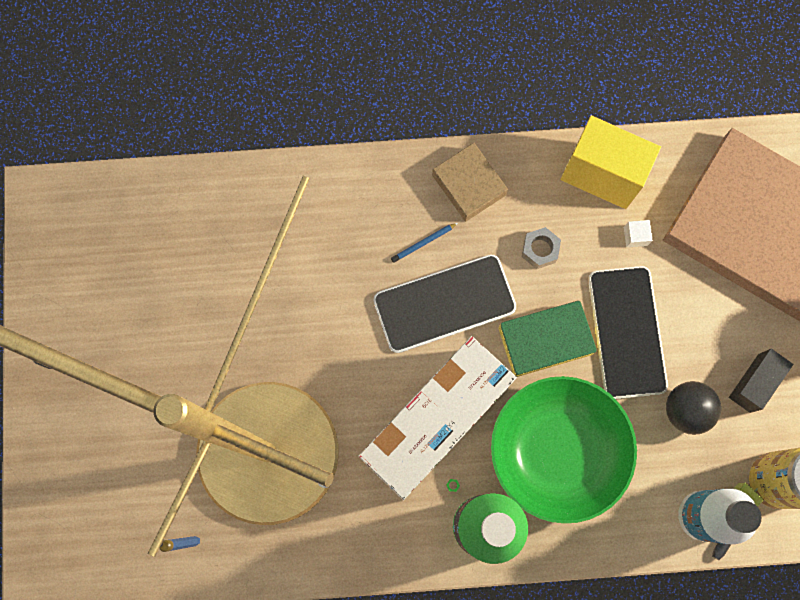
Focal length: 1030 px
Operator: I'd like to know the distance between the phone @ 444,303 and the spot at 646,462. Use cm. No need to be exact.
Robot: 28 centimetres.
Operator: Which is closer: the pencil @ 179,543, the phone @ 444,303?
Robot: The pencil.
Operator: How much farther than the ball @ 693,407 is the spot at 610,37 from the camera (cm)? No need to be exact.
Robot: 110 centimetres.
